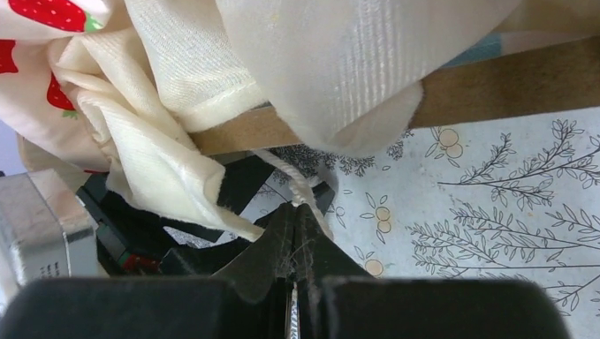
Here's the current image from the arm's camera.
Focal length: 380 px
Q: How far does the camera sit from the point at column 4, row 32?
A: I'd say 11.1cm.
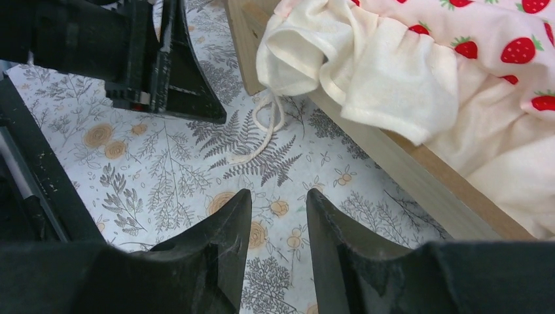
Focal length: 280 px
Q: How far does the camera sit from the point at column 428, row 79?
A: I'd say 17.4cm.
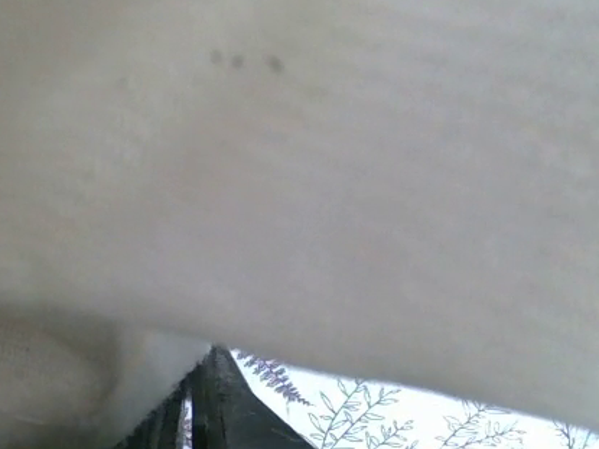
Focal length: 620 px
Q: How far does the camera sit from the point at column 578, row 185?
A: I'd say 6.7cm.
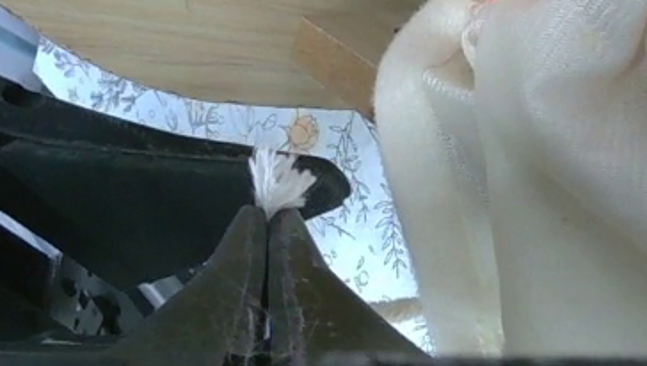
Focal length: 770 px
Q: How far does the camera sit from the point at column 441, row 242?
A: I'd say 15.3cm.
